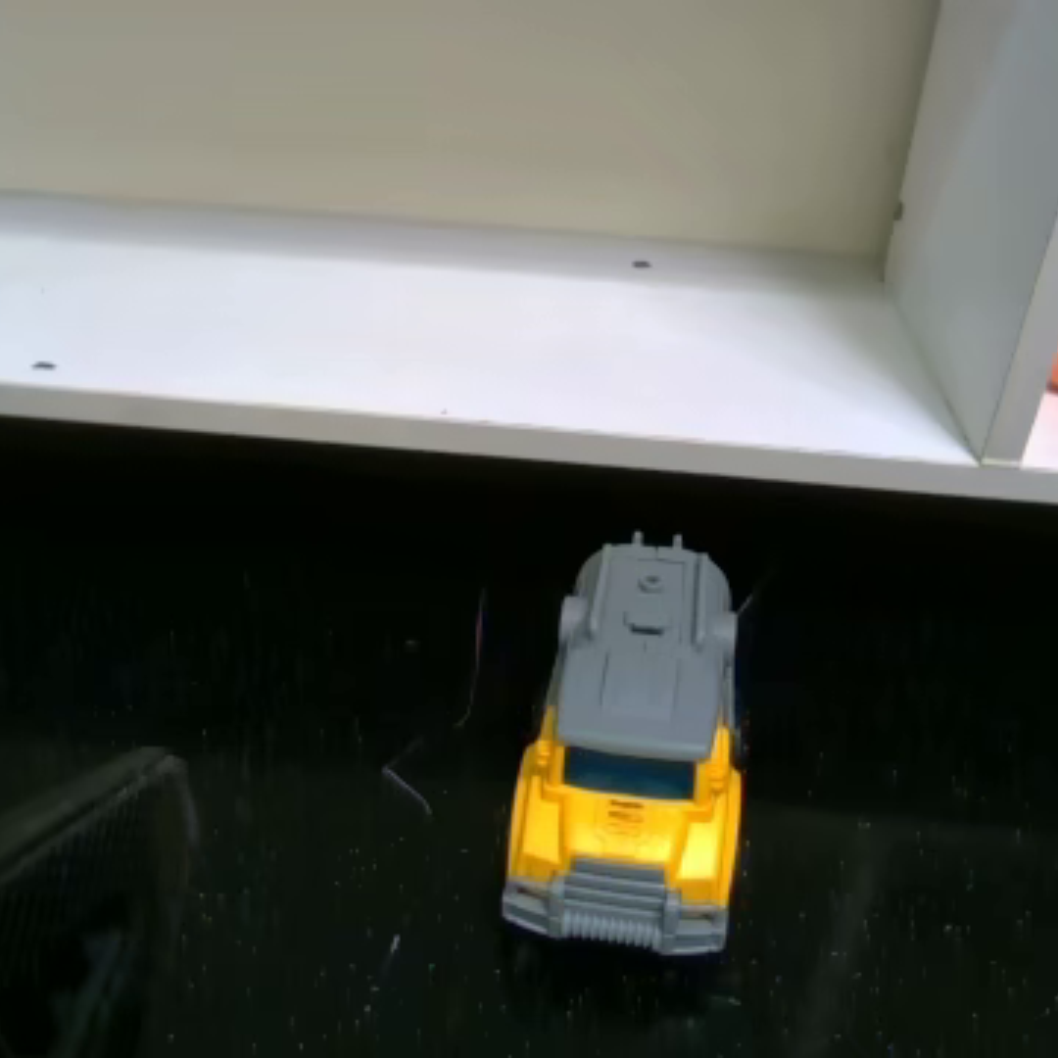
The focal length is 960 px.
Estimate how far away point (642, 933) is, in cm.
22.5
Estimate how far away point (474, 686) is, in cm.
32.8
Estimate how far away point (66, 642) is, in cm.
33.6
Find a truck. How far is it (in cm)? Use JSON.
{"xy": [627, 792], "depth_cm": 22.8}
